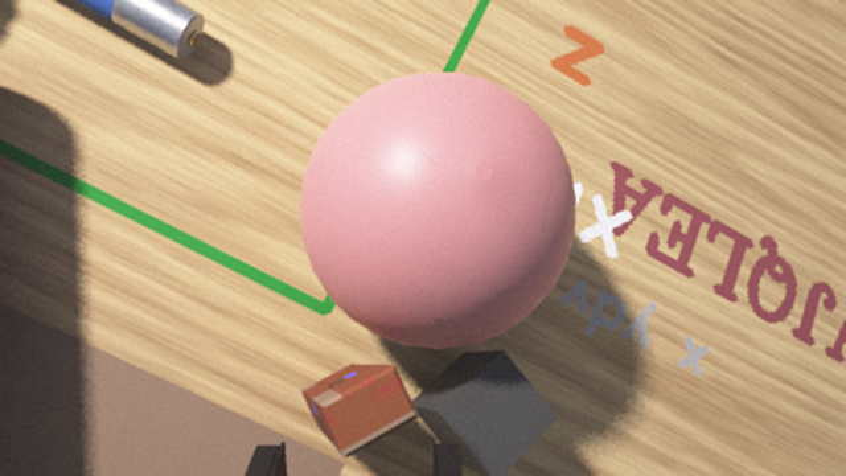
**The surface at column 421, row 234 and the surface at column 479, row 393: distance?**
~5.0 centimeters.

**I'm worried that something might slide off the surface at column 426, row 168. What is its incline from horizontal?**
~23°.

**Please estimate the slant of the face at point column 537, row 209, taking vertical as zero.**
~67°.

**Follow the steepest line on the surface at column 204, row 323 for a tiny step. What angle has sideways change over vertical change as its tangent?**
~90°.

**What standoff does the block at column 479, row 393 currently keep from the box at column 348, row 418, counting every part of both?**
~1.2 centimeters.

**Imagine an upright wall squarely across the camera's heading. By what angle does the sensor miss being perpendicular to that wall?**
~18°.

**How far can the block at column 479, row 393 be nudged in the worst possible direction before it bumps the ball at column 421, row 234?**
~0.5 centimeters.

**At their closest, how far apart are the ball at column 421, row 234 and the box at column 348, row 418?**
~0.7 centimeters.

